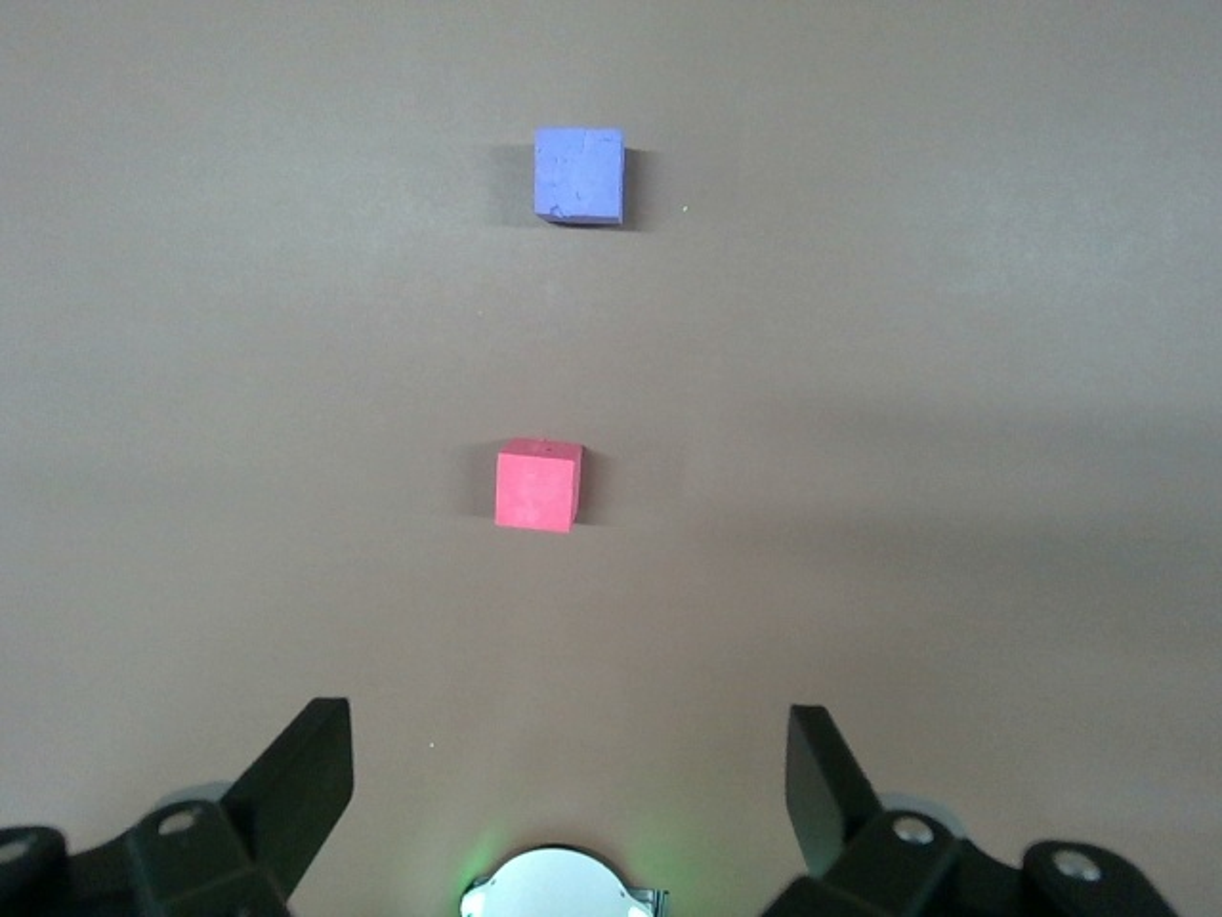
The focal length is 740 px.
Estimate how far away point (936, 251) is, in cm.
57.7
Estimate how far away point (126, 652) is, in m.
0.68
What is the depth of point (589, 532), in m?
0.64
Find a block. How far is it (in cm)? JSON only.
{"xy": [579, 161], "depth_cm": 51.8}
